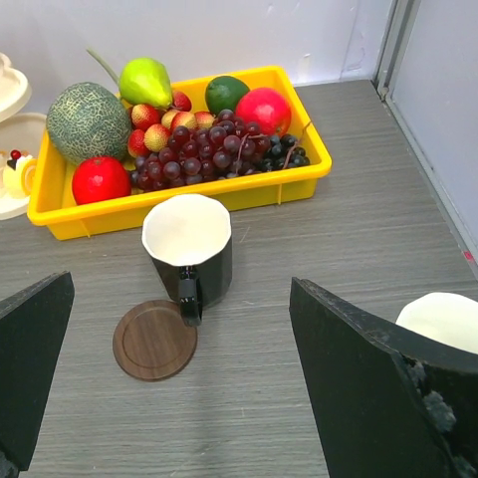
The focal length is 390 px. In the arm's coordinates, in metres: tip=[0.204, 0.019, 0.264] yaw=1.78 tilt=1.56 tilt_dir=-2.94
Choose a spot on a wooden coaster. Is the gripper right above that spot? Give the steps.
Wooden coaster: at (154, 344)
Spot straight below the gripper: (228, 438)
Offset right in the picture ≈ -0.069 m
Offset up in the picture ≈ 0.090 m
Picture right, in the arm's axes = (cos(yaw), sin(yaw)) = (cos(1.78), sin(1.78)) = (-0.208, 0.978)
Picture up, in the arm's axes = (-sin(yaw), cos(yaw)) = (-0.978, -0.208)
Move = offset right * picture right + offset up * picture up = -0.069 * (-0.208, 0.978) + 0.090 * (-0.978, -0.208) = (-0.074, -0.086) m
New position = tip + move = (0.204, 0.019) + (-0.074, -0.086) = (0.130, -0.067) m
Distance to move = sqrt((-0.074)^2 + (-0.086)^2) = 0.113 m
Lined up (within 0.02 m)? 0.113 >= 0.02, so no
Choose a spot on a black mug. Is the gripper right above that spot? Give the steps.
Black mug: at (187, 241)
Spot straight below the gripper: (228, 438)
Offset right in the picture ≈ -0.020 m
Offset up in the picture ≈ 0.148 m
Picture right, in the arm's axes = (cos(yaw), sin(yaw)) = (cos(1.78), sin(1.78)) = (-0.208, 0.978)
Picture up, in the arm's axes = (-sin(yaw), cos(yaw)) = (-0.978, -0.208)
Move = offset right * picture right + offset up * picture up = -0.020 * (-0.208, 0.978) + 0.148 * (-0.978, -0.208) = (-0.141, -0.050) m
New position = tip + move = (0.204, 0.019) + (-0.141, -0.050) = (0.063, -0.031) m
Distance to move = sqrt((-0.141)^2 + (-0.050)^2) = 0.150 m
Lined up (within 0.02 m)? 0.150 >= 0.02, so no
